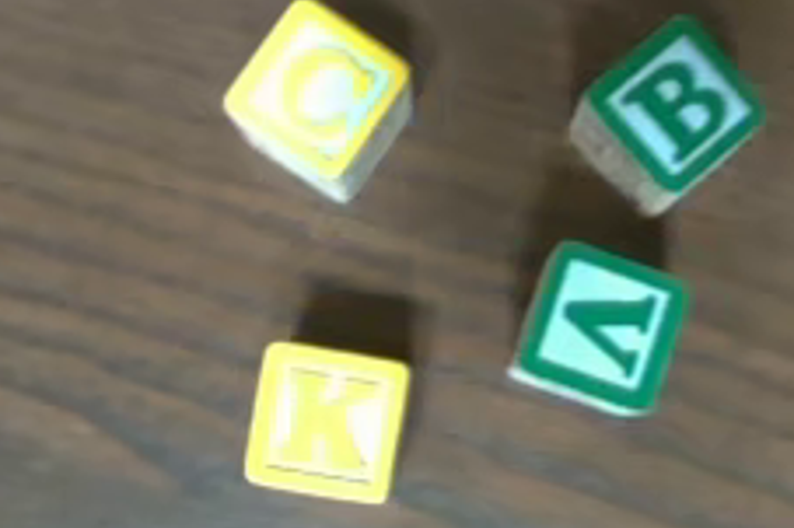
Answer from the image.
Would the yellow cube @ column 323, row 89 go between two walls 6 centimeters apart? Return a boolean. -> True
